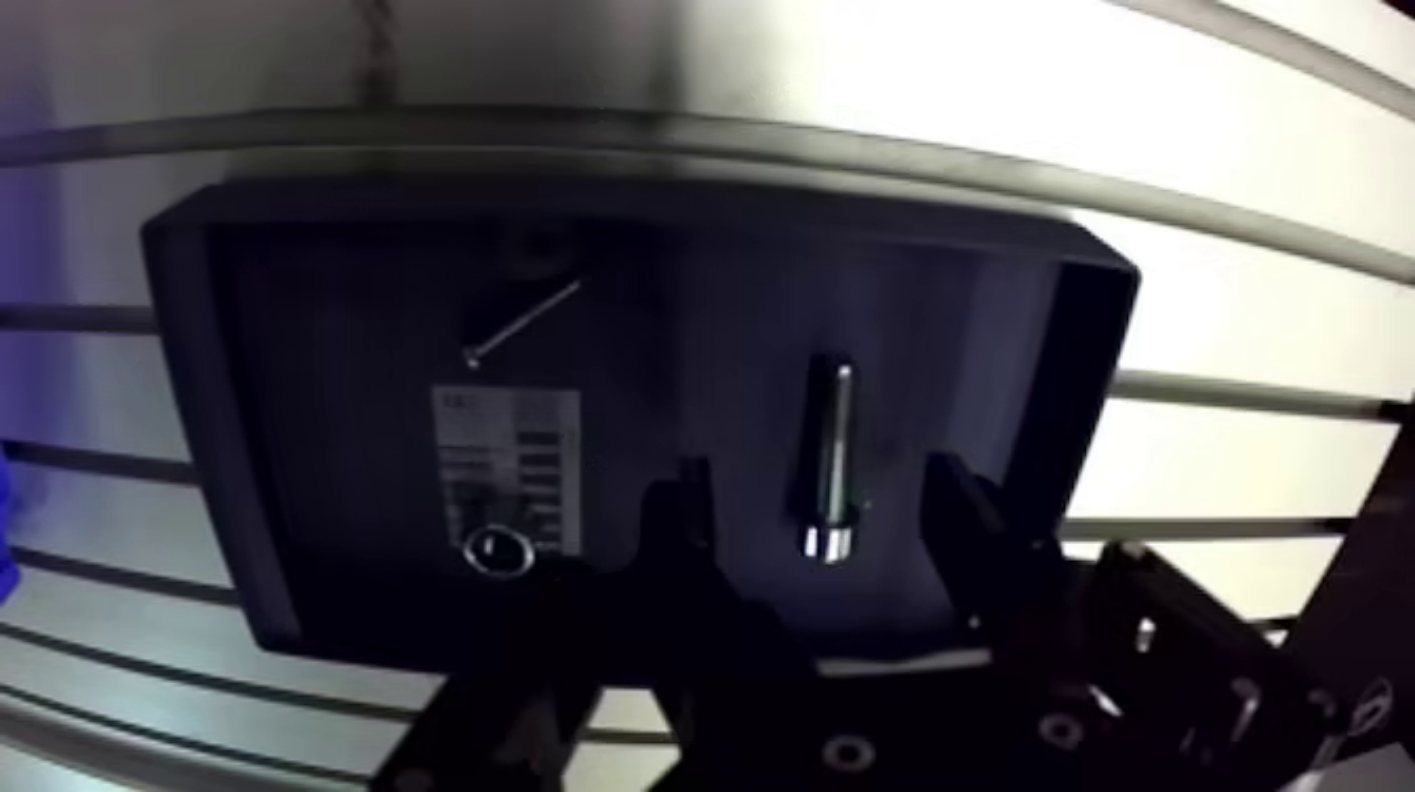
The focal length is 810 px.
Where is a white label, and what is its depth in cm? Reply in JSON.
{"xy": [508, 453], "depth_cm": 19.6}
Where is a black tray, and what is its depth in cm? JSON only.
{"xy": [198, 422], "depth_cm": 16.2}
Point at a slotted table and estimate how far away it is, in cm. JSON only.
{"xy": [1222, 255], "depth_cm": 17.6}
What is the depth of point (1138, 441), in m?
0.20
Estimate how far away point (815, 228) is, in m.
0.15
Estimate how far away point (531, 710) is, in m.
0.10
